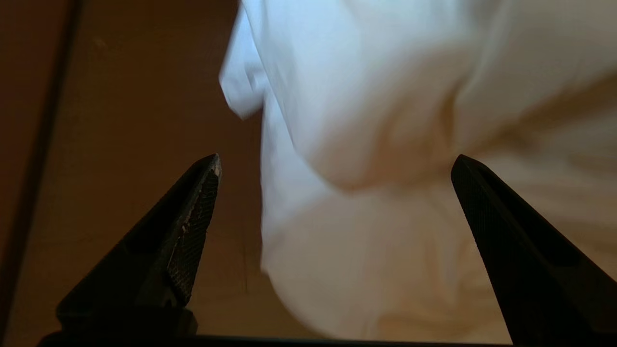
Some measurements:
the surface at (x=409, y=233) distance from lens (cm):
26.0
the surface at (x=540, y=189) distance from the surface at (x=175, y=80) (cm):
103.7
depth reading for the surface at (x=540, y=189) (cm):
25.1
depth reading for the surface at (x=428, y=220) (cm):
26.2
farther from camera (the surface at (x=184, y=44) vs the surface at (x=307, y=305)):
surface at (x=184, y=44)
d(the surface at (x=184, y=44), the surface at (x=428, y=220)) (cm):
107.7
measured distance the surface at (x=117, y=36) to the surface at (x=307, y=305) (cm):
119.5
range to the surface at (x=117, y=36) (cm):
105.9
